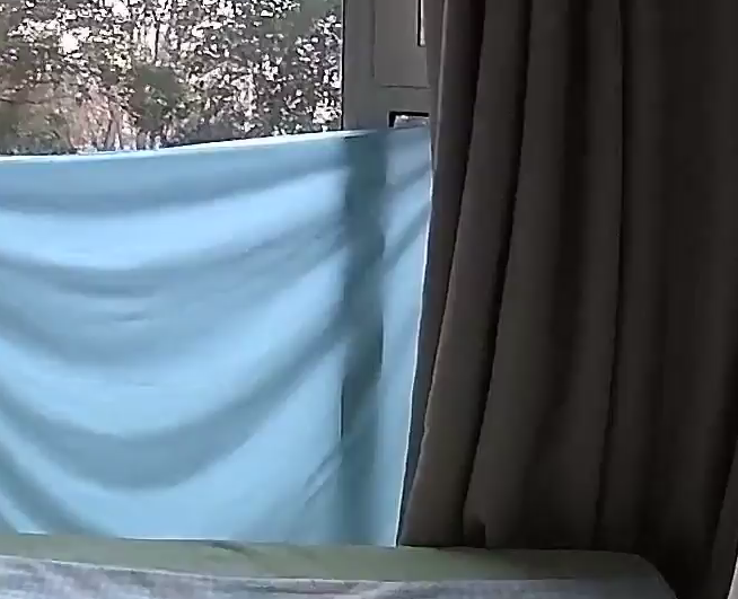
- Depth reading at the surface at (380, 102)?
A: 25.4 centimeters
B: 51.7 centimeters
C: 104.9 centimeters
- C
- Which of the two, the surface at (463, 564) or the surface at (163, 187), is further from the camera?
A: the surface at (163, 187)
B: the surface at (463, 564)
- A
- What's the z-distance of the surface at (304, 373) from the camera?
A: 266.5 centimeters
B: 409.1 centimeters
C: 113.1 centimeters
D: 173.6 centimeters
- C
